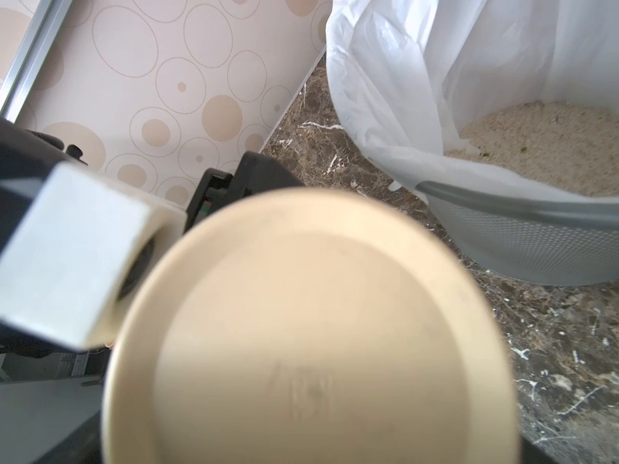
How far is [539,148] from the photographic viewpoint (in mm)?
317

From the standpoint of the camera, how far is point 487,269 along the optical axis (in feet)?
1.093

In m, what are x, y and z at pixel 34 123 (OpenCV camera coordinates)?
(-0.502, -0.185, 0.439)

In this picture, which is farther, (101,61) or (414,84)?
(101,61)

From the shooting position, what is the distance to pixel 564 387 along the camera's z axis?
0.274m

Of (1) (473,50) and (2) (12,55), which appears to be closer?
(1) (473,50)

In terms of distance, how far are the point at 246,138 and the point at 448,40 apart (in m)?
0.572

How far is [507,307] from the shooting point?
0.314 metres

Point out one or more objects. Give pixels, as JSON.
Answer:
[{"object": "beige lid", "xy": [309, 333]}, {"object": "bin", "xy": [551, 248]}]

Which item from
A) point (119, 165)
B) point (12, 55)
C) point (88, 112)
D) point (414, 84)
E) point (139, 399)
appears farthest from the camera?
point (119, 165)

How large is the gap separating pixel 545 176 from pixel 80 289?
0.402m

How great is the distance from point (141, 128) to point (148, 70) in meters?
0.111

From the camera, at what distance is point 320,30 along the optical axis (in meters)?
0.678

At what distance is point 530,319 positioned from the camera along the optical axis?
11.86 inches

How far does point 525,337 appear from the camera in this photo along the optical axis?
0.981 ft

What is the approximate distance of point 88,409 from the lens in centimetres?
204.6

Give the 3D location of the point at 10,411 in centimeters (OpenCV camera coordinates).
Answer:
(-214.6, 119.7, 172.6)

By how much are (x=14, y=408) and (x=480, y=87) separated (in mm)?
3073
